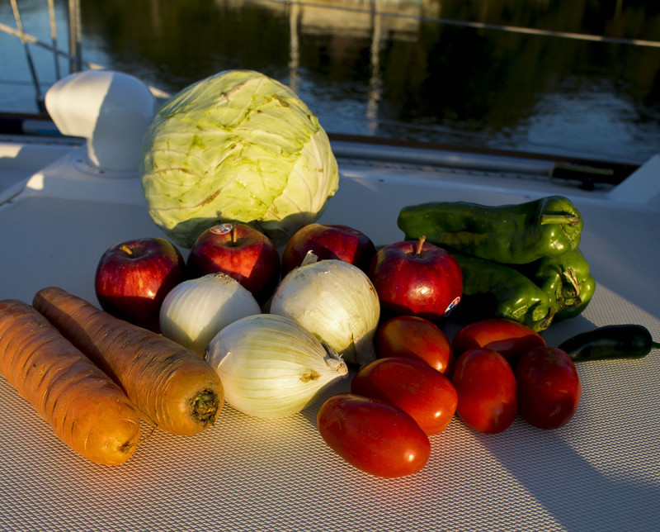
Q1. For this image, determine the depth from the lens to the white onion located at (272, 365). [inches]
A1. I'd say 23.5 inches.

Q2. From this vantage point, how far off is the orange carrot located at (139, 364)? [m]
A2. The depth is 0.610 metres.

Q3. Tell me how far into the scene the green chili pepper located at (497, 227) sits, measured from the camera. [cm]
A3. 73.7 centimetres.

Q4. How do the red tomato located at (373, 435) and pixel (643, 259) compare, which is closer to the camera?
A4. That's the red tomato located at (373, 435).

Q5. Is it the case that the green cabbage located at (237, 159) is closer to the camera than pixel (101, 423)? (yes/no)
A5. no

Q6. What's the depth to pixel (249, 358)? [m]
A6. It's about 0.598 metres away.

